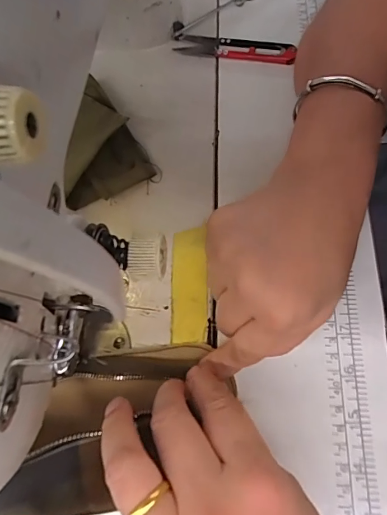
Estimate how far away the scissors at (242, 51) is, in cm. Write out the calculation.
Edge pixels: (174, 47), (295, 58)
Actual span across the line of sight ≈ 10.7 cm
Span in the image = √((295 − 174)² + (58 − 47)²) = 121 px
Focal length ≈ 400 px
Depth = focal length × actual span / span in the image = 400 × 10.7 / 121 = 35.4 cm
